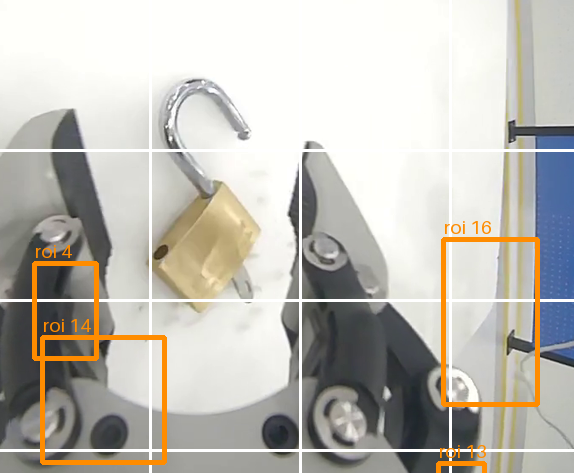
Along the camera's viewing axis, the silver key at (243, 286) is 20.3 centimeters out.
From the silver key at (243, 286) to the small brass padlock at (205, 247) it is 4.4 centimeters.
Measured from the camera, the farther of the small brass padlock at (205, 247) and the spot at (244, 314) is the spot at (244, 314).
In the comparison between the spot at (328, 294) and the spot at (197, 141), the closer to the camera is the spot at (328, 294).
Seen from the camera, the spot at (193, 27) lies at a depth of 15.0 centimeters.
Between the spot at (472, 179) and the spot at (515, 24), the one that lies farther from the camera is the spot at (515, 24).
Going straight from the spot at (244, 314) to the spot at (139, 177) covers 9.3 centimeters.
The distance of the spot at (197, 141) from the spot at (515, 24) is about 315.2 centimeters.
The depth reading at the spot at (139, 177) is 14.7 centimeters.
